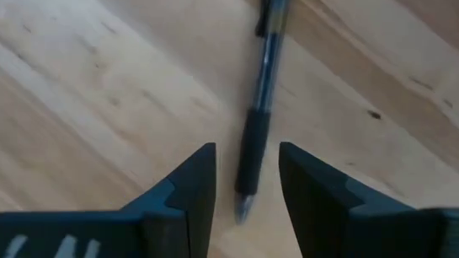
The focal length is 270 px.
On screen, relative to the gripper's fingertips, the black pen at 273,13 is higher.
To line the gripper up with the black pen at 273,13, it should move 1.2 cm to the right and 5.2 cm up.
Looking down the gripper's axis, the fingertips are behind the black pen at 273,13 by 3.8 cm.
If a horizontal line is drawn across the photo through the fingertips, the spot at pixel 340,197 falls below it.
